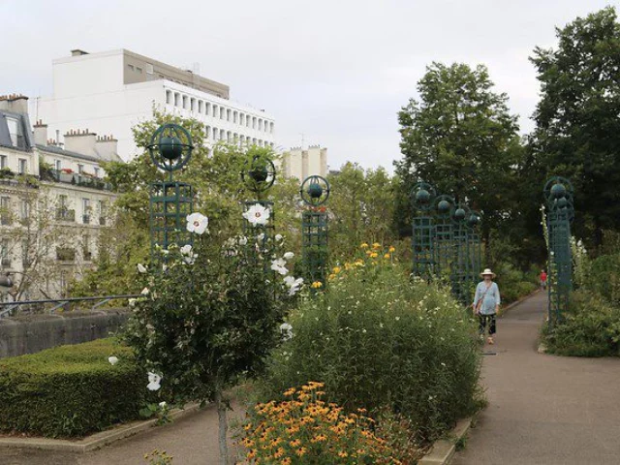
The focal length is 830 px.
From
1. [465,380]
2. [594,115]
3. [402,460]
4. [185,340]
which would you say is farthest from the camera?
[594,115]

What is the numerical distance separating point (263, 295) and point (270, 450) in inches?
45.3

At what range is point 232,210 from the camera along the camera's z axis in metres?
31.2

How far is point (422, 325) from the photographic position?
852cm

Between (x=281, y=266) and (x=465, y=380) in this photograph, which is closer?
(x=281, y=266)

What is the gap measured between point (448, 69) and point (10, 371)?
109 ft

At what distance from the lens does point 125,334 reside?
602cm

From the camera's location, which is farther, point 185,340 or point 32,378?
point 32,378

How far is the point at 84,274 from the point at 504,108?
20.6 metres

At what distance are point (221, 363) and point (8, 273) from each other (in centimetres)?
1314

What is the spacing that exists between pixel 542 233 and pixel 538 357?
1987cm

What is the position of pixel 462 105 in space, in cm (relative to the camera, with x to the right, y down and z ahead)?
(715, -597, 3894)

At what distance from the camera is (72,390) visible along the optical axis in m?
9.15

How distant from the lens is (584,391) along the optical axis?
11812mm

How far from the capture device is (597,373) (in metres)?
13.6

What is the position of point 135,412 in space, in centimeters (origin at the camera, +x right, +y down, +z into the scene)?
(-210, 215, 995)

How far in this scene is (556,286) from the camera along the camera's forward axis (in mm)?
17812

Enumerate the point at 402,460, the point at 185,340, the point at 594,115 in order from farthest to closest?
the point at 594,115, the point at 402,460, the point at 185,340

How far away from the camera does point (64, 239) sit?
110 ft

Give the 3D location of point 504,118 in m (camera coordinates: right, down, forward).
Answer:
(9.10, -5.33, 38.91)

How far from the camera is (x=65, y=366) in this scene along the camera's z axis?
9625 millimetres

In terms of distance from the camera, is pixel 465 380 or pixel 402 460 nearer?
pixel 402 460

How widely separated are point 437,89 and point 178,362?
113ft
